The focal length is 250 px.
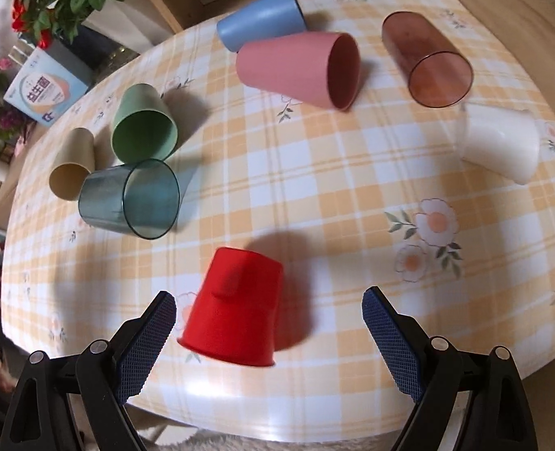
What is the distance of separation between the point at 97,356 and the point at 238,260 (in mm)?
99

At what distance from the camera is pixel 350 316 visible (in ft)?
0.540

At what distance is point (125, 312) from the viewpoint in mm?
214

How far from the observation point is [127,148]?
0.230 meters

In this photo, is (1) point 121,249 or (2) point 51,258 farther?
(2) point 51,258

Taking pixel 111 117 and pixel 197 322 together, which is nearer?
pixel 197 322

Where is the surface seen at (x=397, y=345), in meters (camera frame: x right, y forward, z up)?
(0.044, 0.077, -0.043)

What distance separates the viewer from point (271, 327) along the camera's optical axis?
14.2cm

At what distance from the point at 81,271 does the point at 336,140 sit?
0.335m

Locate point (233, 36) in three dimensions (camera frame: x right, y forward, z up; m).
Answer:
(-0.052, 0.243, 0.233)

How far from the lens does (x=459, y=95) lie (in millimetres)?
171

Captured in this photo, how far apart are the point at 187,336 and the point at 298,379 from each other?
8.9 centimetres

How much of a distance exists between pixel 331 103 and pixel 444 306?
0.178 metres

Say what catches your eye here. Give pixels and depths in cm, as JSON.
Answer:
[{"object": "red cup", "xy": [234, 310], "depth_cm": 13.3}]

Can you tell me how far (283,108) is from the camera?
9.08 inches

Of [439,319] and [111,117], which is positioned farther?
[111,117]

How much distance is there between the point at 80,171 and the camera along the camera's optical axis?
28.3cm

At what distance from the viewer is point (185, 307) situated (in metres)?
0.199
